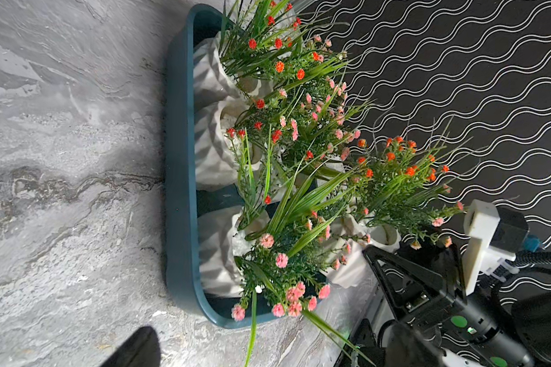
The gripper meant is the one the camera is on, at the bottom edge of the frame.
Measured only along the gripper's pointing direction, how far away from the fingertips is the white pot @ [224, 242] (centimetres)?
16.6 centimeters
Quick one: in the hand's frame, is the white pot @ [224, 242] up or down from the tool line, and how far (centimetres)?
down by 9.5 centimeters
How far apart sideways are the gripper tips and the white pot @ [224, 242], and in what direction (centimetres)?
left by 4.9 centimeters
